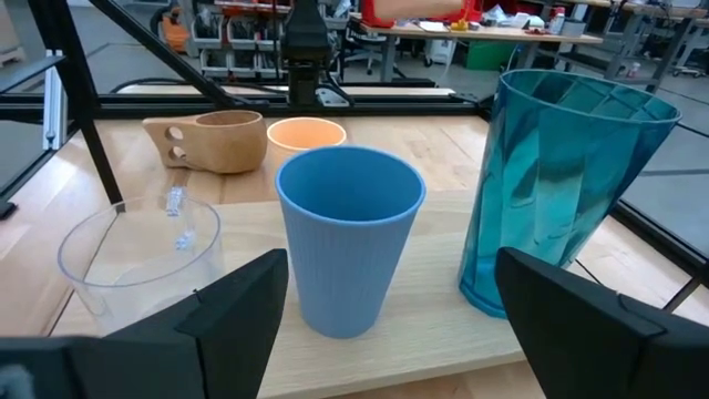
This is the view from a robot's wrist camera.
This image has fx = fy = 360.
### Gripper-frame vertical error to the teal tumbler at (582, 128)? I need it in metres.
0.029 metres up

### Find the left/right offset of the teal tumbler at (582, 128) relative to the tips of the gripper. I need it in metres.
0.095 metres to the right

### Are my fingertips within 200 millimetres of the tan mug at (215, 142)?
no

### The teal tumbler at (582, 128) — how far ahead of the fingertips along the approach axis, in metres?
0.072 metres

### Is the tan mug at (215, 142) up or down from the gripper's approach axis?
down

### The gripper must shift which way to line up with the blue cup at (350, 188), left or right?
left

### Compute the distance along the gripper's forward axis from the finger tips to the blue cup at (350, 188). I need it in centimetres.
13.3 centimetres

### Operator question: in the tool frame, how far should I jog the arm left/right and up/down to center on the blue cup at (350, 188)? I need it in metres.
0.015 metres to the left / 0.022 metres down

